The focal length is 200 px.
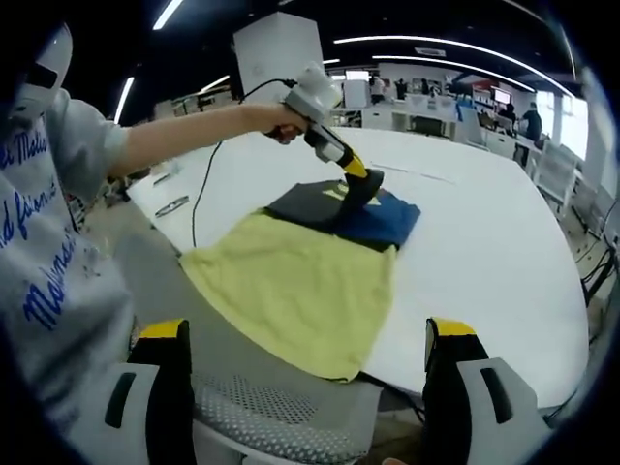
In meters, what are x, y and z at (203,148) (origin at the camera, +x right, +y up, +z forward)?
(-0.854, 0.691, 1.437)

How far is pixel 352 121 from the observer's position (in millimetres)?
2491

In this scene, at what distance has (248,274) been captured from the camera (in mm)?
330

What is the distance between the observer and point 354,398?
150 mm

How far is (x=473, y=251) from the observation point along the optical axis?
0.288 metres

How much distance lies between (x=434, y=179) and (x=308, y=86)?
0.467 metres

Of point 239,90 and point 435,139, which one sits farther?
point 239,90

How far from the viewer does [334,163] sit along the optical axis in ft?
2.208

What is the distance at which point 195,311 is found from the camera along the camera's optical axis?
0.270 metres

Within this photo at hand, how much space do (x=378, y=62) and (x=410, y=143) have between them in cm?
621.3

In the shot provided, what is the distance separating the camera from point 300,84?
9.26 inches

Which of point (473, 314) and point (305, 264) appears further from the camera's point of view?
point (305, 264)

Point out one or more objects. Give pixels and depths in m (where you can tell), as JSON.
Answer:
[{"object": "black cable", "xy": [197, 204]}, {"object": "grey mesh chair", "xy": [281, 417]}, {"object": "yellow garment", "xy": [291, 281], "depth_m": 0.309}, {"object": "white table", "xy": [484, 252]}]

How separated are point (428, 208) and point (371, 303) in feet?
0.935

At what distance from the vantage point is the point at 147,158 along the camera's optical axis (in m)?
0.234

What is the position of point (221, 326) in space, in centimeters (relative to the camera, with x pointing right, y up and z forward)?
(-12.1, -13.3, 24.7)

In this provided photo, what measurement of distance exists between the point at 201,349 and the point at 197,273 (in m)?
0.160

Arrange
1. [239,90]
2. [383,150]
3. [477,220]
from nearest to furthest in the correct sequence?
[477,220], [383,150], [239,90]
